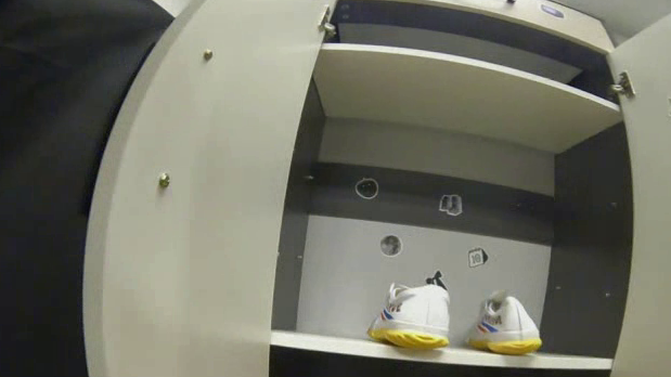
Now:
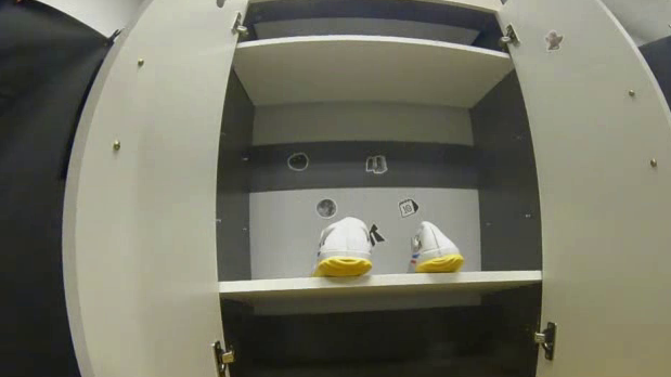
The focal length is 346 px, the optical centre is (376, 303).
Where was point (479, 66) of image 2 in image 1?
[581, 112]
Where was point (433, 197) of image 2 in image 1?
[504, 249]
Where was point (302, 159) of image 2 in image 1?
[372, 186]
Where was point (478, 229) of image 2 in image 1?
[544, 290]
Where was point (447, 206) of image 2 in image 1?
[517, 261]
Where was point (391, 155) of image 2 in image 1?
[468, 196]
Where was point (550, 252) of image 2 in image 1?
[626, 344]
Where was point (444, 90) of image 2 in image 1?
[536, 132]
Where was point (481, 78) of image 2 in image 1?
[580, 125]
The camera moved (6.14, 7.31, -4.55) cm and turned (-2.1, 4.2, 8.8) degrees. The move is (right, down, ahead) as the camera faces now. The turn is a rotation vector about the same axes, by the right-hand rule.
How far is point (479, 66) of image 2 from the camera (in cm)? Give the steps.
Same point in image 1: (581, 112)
Lens distortion: too large to triangulate
Depth: about 47.3 cm
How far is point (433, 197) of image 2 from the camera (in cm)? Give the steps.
Same point in image 1: (504, 249)
Lens distortion: too large to triangulate
Depth: about 69.5 cm
